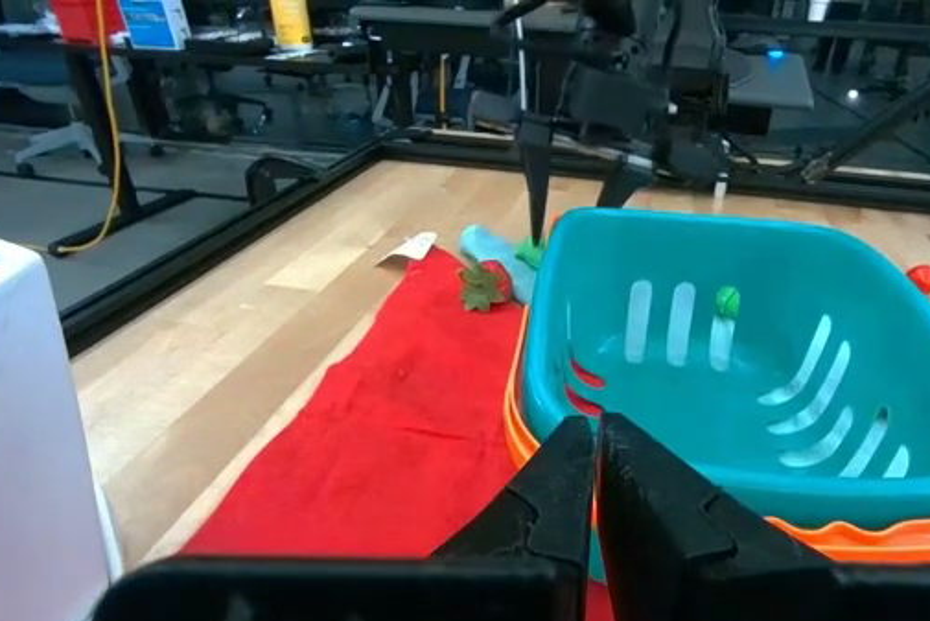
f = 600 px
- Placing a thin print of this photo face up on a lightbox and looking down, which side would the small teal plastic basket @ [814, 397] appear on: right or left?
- right
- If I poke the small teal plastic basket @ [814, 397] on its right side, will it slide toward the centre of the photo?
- yes
